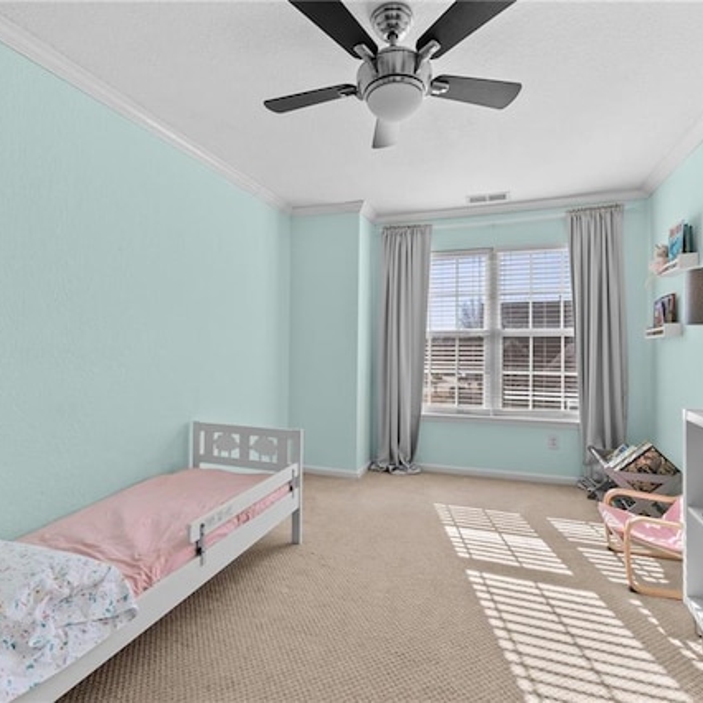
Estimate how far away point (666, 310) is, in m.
3.211
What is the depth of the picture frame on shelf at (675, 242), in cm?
295.5
